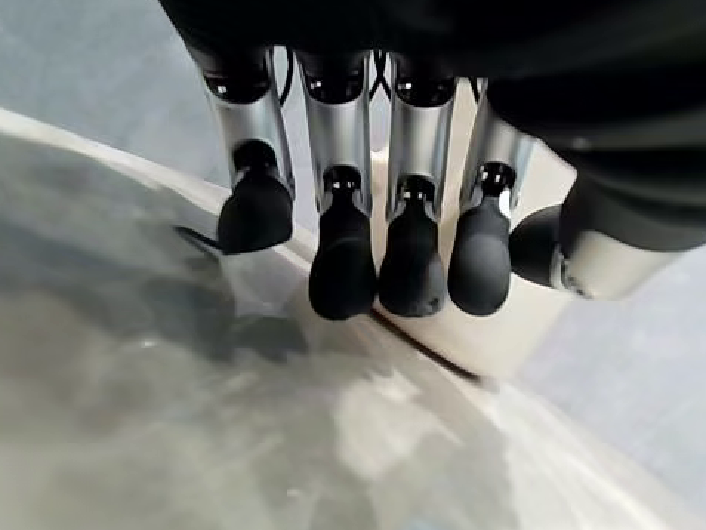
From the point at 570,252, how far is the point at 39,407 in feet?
0.27

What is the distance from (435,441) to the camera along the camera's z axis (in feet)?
0.24

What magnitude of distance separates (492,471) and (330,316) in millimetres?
45

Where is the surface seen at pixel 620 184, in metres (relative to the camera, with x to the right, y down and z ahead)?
(0.035, -0.011, 0.058)

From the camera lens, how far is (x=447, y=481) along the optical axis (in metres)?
0.07

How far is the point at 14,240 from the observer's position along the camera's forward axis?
0.06 meters

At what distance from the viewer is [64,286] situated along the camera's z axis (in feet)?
0.20

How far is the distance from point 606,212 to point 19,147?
0.347 feet

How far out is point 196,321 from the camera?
0.219 ft

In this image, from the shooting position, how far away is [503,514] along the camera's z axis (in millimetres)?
67

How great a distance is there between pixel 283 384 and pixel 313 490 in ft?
0.06

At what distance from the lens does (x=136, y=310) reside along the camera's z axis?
0.208ft

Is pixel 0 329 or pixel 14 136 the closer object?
pixel 0 329

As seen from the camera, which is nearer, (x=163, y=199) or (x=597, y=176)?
(x=597, y=176)

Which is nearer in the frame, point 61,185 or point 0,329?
point 0,329

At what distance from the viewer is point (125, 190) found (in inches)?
4.19

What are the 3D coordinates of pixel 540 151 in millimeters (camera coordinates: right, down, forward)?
(58, -35, 138)
